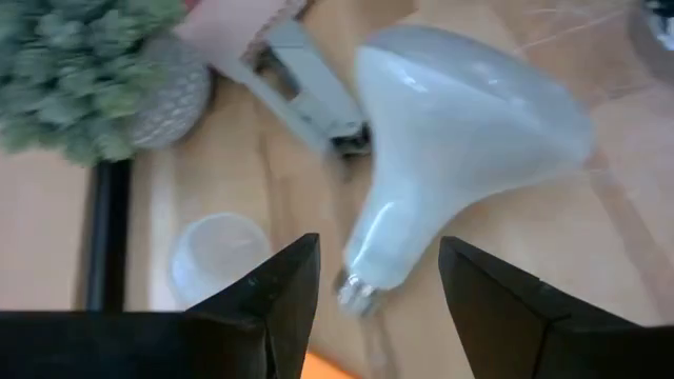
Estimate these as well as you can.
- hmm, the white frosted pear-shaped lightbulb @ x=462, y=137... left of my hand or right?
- right
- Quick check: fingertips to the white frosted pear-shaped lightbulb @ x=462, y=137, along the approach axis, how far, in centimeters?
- roughly 1.4 cm
